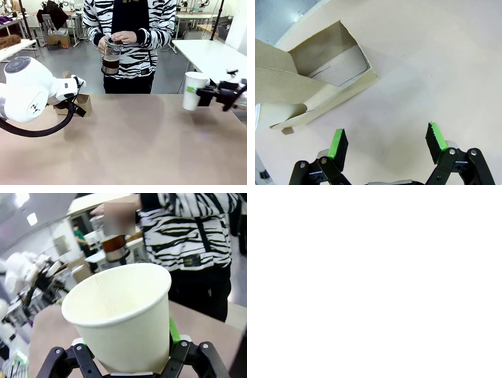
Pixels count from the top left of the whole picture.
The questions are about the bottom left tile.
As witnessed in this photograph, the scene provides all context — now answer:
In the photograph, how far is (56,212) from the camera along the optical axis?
431.9cm

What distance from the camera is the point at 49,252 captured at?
18.284 ft

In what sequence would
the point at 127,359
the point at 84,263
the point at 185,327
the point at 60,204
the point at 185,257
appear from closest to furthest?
the point at 127,359 → the point at 185,327 → the point at 185,257 → the point at 84,263 → the point at 60,204

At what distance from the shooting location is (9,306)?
2.00 metres

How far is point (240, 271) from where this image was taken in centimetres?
170.5

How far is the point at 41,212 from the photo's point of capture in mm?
3405

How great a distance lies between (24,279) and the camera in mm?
489

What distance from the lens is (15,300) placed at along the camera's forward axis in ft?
7.02

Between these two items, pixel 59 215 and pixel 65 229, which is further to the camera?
pixel 65 229

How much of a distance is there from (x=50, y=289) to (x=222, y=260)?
0.65 metres

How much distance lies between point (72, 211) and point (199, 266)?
6.59m

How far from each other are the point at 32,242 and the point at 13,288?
6120 millimetres

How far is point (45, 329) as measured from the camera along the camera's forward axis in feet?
2.08

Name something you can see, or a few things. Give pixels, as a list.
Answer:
- white paper cup [115,305]

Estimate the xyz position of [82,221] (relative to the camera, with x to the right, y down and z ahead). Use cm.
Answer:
(-191.6, -314.4, 591.3)

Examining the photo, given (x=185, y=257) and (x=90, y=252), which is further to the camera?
(x=90, y=252)

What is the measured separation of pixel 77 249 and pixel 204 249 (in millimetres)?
6553

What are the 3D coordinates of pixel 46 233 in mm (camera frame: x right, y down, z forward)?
(-3472, -2466, 5313)
